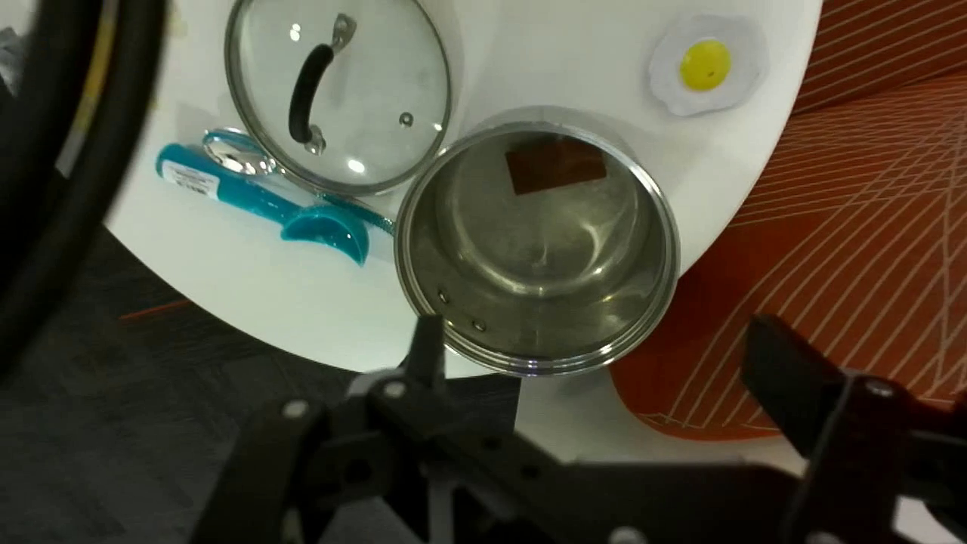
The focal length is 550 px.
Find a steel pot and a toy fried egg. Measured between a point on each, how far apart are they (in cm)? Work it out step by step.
Steel pot: at (539, 249), depth ≈ 45.1 cm
Toy fried egg: at (707, 66), depth ≈ 36.3 cm
Gap across the image ≈ 15.5 cm
Depth gap = 45.1 − 36.3 = 8.8 cm
Straight-line distance = √(gap across the image² + depth gap²) = √(15.5² + 8.8²) = 17.8 cm
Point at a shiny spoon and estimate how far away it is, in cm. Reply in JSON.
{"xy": [238, 154], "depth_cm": 43.6}
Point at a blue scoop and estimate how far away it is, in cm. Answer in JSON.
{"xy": [249, 198], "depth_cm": 44.4}
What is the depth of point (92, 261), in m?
1.465
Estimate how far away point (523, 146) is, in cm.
40.5
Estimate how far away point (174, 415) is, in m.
1.701
